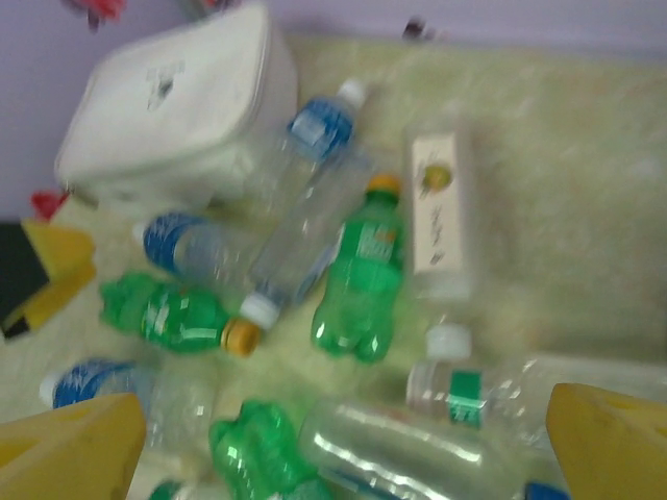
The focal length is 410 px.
Identify the one closer to the camera: point (x=435, y=468) or point (x=167, y=361).

point (x=435, y=468)

What's the depth to point (x=119, y=242)? (in inches)

19.4 inches

What's the distance between point (x=518, y=145) and point (x=119, y=242)? (in inches)

18.1 inches

